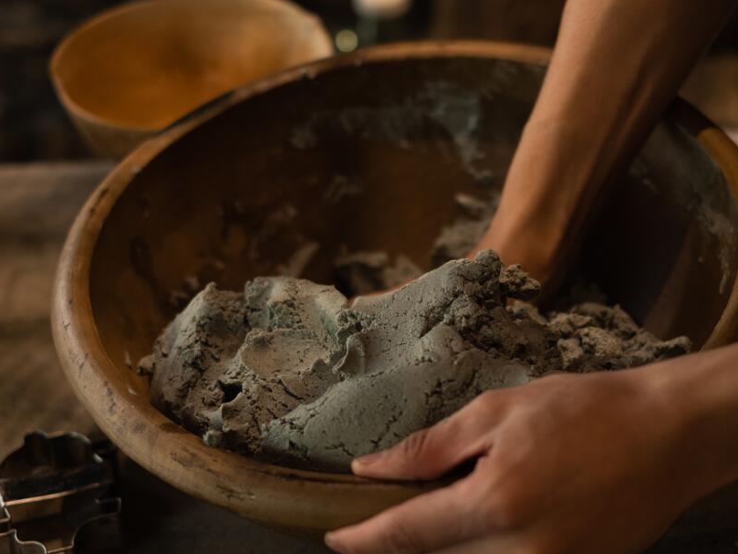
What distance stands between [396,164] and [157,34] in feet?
1.65

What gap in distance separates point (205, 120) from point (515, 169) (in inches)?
12.2

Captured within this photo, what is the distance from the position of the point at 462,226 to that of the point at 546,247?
190mm

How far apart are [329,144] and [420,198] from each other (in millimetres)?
123

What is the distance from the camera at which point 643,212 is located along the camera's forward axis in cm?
94

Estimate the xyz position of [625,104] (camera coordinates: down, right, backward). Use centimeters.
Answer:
(-16, 24, -85)

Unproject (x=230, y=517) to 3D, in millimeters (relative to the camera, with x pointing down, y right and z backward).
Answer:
(223, -128, -875)

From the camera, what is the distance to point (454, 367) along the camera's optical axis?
2.12 feet

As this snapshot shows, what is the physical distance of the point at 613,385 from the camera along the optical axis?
1.85 ft

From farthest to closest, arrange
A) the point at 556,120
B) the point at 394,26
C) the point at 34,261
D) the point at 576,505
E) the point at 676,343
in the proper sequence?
the point at 394,26
the point at 34,261
the point at 556,120
the point at 676,343
the point at 576,505

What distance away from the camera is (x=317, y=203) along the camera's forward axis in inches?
41.3

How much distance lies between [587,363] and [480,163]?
39cm

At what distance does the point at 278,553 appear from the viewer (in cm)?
84

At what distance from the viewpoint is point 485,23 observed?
220 centimetres

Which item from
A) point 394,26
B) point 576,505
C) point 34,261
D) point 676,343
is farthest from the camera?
point 394,26

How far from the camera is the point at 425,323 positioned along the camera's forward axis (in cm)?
69

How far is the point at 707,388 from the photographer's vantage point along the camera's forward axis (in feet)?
1.81

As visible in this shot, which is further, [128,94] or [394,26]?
[394,26]

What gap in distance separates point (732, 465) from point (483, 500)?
16cm

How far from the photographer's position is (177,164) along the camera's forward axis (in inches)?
36.4

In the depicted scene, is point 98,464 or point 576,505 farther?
point 98,464

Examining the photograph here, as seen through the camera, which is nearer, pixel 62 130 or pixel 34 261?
pixel 34 261

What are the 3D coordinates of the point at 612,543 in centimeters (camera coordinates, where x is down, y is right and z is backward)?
(16, 14, -55)
